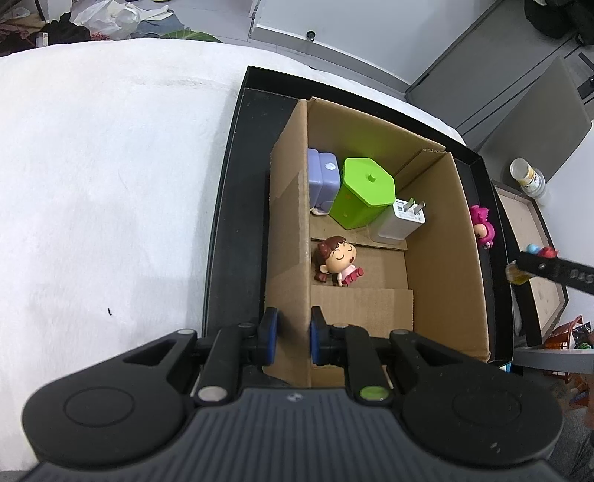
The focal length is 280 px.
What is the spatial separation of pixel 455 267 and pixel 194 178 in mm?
255

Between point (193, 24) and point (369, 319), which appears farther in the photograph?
point (193, 24)

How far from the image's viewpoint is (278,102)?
0.314m

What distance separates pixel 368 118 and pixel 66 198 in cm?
28.1

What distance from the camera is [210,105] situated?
27.5 cm

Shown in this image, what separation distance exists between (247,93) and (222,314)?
0.264 metres

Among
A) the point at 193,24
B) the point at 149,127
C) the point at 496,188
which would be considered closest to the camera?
the point at 149,127

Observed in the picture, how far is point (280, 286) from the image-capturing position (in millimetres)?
168

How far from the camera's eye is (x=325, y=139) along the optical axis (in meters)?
0.229

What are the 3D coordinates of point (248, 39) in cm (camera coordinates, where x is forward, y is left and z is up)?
(103.5, 21.4, 100.8)

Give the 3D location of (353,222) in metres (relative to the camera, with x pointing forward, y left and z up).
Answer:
(0.256, -0.057, 0.025)

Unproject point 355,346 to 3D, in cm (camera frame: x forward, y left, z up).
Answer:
(8.5, -2.0, -3.2)

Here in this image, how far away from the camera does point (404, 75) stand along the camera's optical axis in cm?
124.7

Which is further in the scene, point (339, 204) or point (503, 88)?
point (503, 88)

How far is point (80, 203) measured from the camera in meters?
0.194

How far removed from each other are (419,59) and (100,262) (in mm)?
1628

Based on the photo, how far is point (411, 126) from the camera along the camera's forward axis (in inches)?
14.19

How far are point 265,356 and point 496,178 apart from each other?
775 mm

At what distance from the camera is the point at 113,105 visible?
0.757 ft

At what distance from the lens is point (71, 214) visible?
0.188m

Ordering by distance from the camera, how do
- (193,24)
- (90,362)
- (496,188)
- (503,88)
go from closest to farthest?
(90,362)
(496,188)
(503,88)
(193,24)

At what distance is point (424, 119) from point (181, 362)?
522mm

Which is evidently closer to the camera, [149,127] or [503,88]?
[149,127]
